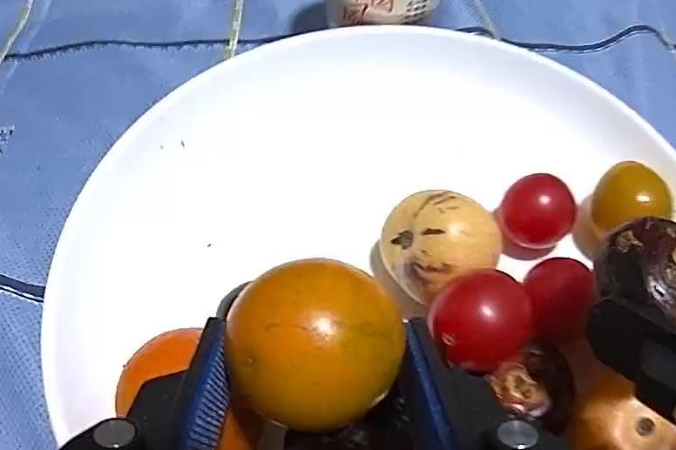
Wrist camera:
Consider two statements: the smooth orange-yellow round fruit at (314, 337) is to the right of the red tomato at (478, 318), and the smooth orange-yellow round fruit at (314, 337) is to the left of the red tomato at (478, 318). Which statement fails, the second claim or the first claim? The first claim
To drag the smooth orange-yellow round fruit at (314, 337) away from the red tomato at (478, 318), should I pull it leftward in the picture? Yes
